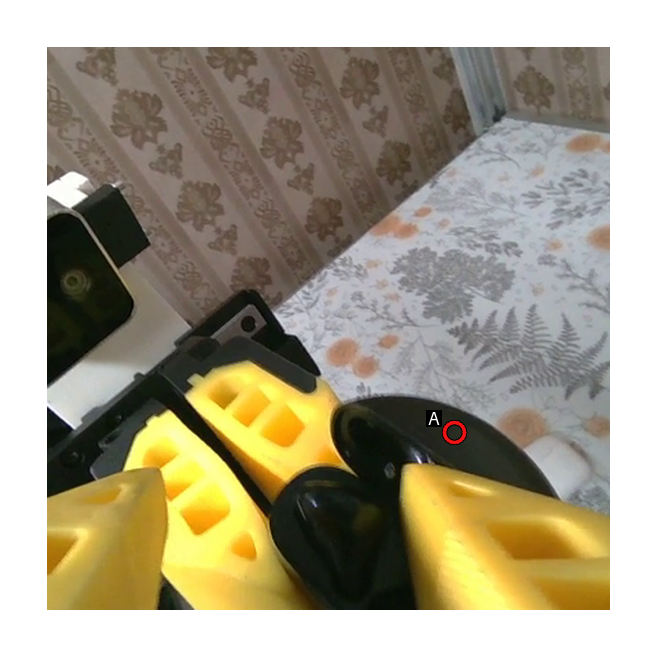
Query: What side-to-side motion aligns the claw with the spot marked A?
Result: right 2.8 cm
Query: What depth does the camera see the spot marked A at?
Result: 9.0 cm
